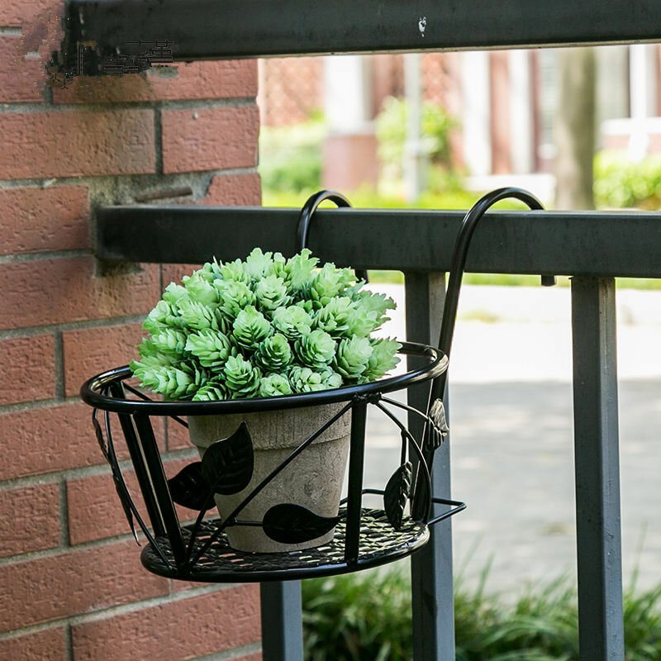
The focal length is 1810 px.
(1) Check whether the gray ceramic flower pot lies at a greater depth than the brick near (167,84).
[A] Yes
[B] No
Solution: B
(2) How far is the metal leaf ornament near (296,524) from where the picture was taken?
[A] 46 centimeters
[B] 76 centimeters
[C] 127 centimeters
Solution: C
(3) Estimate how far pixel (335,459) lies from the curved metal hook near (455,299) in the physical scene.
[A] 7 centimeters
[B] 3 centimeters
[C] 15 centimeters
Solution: C
